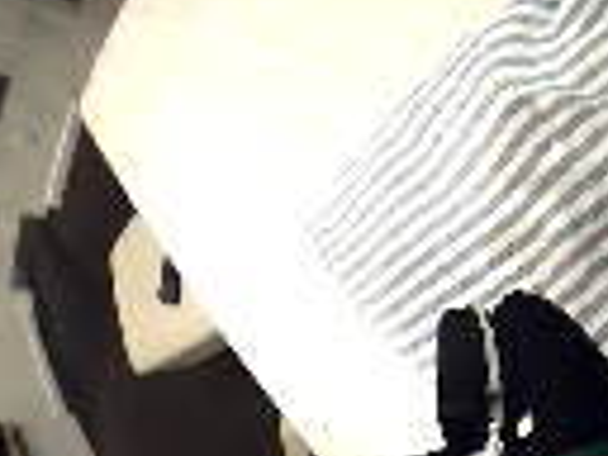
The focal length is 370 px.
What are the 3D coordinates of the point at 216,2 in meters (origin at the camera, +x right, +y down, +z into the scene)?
(-0.110, -0.284, 0.419)

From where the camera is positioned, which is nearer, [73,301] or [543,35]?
[543,35]

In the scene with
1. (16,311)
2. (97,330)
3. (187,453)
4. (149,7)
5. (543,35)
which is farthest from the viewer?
(16,311)

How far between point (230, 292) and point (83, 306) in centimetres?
206.3

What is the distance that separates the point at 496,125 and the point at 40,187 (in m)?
3.271

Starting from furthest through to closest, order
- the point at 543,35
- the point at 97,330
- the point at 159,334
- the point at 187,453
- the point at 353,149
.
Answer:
the point at 97,330, the point at 187,453, the point at 159,334, the point at 353,149, the point at 543,35

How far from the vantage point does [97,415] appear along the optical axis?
1.822 m

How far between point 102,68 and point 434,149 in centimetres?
71.1

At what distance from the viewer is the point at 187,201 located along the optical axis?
0.396 meters

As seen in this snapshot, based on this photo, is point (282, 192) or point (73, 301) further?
point (73, 301)

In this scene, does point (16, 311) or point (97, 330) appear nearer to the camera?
point (97, 330)

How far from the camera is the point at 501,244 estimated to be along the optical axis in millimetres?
177

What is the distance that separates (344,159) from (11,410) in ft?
9.868

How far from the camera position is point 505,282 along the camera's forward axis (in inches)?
6.77

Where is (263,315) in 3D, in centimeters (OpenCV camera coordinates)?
(-3.5, 7.4, 30.6)

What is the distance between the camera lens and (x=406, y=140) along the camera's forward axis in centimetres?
23.1

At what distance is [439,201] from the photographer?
0.681ft

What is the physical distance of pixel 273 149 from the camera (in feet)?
1.048

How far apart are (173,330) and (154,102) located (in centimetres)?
62.7

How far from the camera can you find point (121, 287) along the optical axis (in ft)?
3.657

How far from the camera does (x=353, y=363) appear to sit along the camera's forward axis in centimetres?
24.5

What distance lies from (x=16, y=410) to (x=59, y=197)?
165.2 cm

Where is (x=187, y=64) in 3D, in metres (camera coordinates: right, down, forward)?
(-0.145, -0.208, 0.436)
